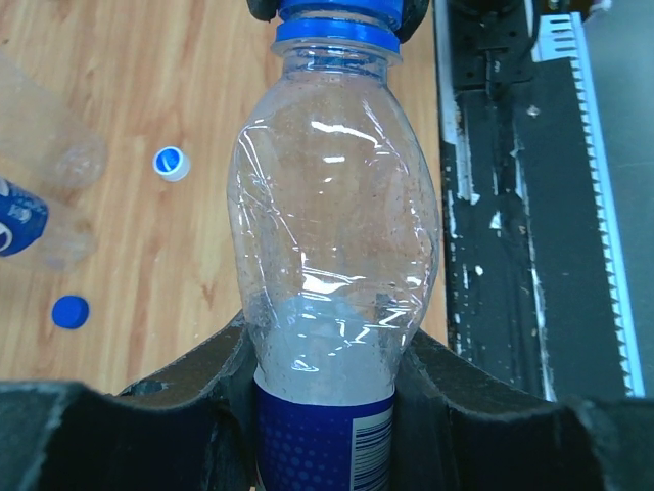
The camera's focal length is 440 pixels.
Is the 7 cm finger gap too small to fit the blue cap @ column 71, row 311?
Nope.

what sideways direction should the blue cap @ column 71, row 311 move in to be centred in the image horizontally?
Right.

